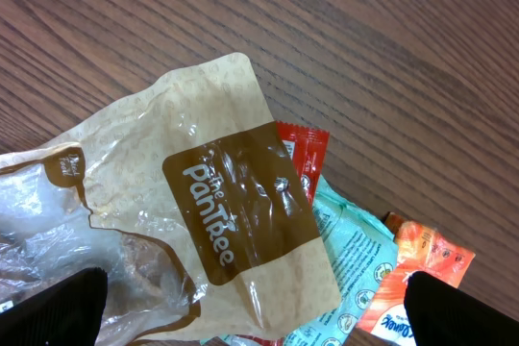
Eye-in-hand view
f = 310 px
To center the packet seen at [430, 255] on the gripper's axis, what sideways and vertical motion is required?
Right 4.1 inches, then down 2.1 inches.
